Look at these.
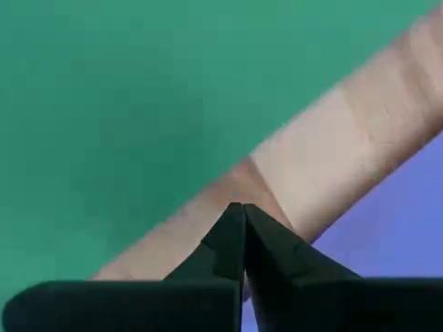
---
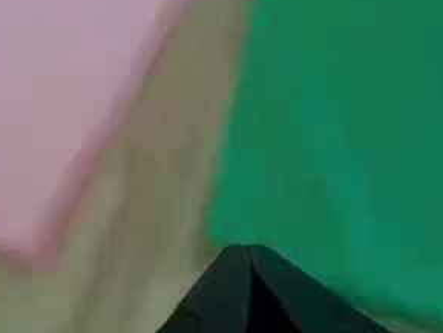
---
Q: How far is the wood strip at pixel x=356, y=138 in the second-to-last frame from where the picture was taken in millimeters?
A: 122 millimetres
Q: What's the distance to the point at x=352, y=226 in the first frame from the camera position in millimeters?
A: 124 millimetres
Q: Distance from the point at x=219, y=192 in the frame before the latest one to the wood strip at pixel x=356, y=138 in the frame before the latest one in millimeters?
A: 60 millimetres
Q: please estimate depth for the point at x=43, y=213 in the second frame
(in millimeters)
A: 151 millimetres
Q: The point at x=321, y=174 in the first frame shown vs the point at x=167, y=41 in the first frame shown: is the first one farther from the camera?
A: Yep
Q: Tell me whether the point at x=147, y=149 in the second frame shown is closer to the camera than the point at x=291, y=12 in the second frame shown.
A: Yep
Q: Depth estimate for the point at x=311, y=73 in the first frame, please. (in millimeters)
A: 113 millimetres
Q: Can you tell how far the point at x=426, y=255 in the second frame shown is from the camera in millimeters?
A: 167 millimetres
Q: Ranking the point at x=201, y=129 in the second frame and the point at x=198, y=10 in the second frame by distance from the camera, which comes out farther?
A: The point at x=198, y=10 in the second frame
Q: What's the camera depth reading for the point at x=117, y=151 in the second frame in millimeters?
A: 166 millimetres
